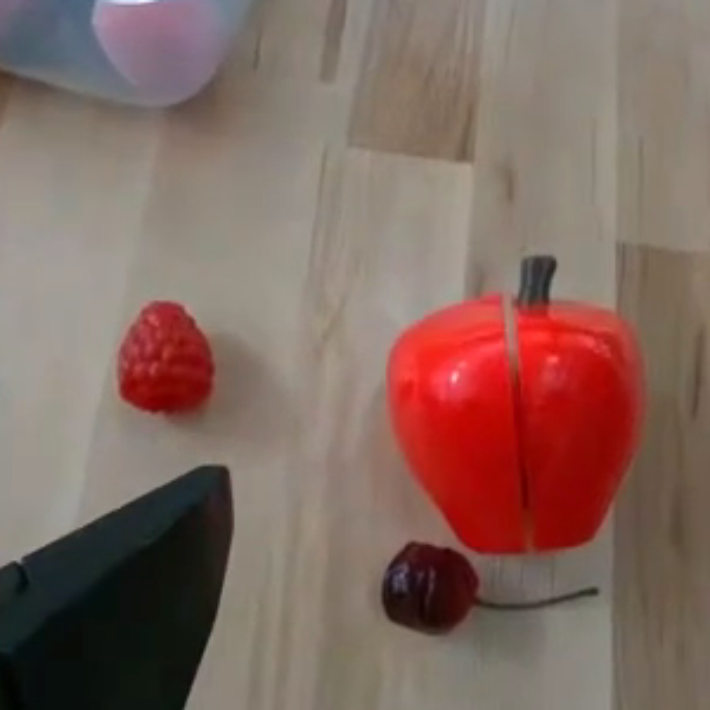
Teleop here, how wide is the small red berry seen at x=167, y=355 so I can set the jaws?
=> ~22 millimetres.
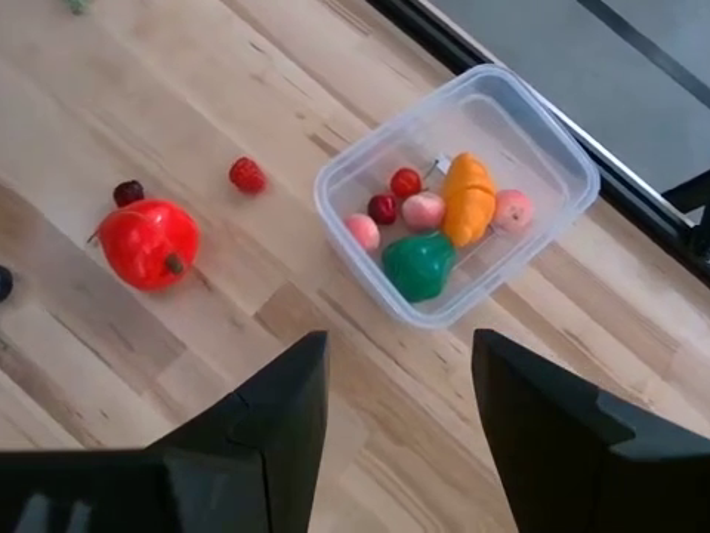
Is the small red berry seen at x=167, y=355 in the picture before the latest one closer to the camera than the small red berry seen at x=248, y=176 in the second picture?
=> Yes.
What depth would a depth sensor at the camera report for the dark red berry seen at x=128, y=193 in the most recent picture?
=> ~334 millimetres.
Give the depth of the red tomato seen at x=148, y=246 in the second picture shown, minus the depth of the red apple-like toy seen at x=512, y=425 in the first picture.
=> 140 millimetres.
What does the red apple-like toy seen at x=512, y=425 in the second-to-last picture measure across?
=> ~56 millimetres.
